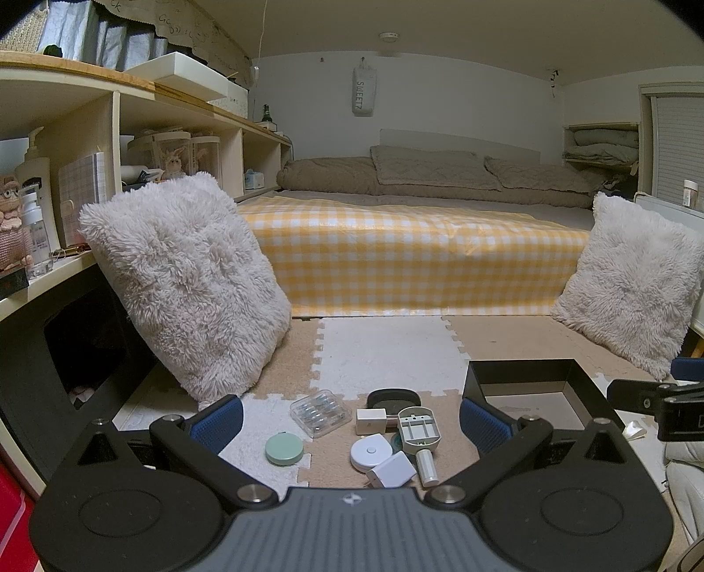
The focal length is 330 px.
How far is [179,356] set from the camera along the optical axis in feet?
1.36

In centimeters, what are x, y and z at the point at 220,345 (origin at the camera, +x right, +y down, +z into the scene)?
(-19.7, 3.7, 46.9)

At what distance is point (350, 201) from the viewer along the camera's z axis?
1539mm

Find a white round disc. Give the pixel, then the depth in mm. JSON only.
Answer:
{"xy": [372, 453], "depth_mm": 385}

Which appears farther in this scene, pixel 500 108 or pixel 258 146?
pixel 500 108

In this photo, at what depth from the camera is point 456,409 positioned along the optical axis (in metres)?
0.48

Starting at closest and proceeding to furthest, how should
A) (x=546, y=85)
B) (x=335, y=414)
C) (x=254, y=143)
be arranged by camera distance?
(x=335, y=414) → (x=254, y=143) → (x=546, y=85)

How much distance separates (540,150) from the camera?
74.03 inches

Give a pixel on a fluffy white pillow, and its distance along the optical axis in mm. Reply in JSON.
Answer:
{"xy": [185, 281], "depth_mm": 418}

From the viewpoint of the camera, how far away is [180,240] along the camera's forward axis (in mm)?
416

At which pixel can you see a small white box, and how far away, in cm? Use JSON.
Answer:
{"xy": [369, 422], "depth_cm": 42.5}

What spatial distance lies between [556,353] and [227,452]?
2.143ft

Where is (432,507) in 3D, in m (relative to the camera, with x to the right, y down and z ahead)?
(0.017, 0.038, 0.058)

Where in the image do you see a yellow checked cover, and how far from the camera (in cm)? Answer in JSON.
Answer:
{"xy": [418, 250], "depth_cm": 68.3}

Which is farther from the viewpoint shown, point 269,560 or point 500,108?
point 500,108

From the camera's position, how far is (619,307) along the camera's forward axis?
557mm

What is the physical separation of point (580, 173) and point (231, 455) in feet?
8.49

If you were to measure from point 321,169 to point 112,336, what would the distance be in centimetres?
147.9

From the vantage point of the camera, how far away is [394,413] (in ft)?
1.45

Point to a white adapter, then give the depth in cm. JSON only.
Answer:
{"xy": [392, 470], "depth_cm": 34.4}

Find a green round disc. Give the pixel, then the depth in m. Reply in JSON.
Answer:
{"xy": [284, 447], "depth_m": 0.399}

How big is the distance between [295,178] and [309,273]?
116.0cm

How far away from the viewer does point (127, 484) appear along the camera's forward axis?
0.05 metres
